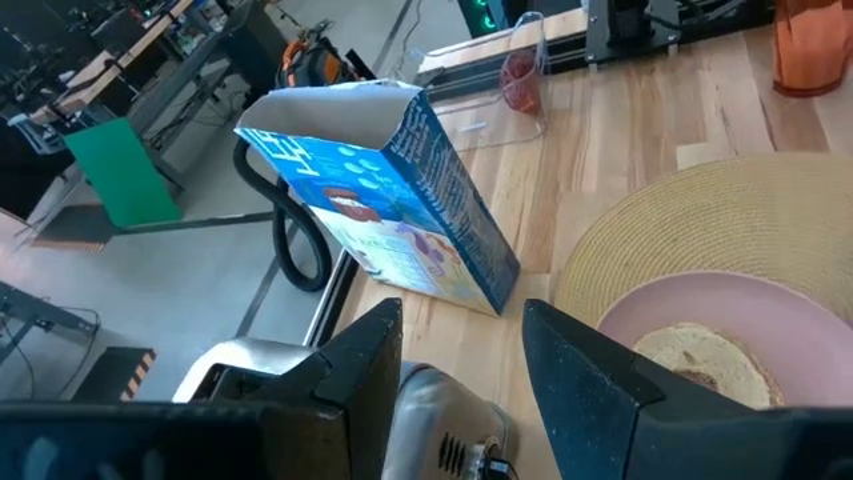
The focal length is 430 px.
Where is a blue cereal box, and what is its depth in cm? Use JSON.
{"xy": [399, 200], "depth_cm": 35.8}
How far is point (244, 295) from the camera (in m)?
2.272
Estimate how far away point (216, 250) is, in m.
2.675
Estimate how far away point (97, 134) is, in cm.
286.0
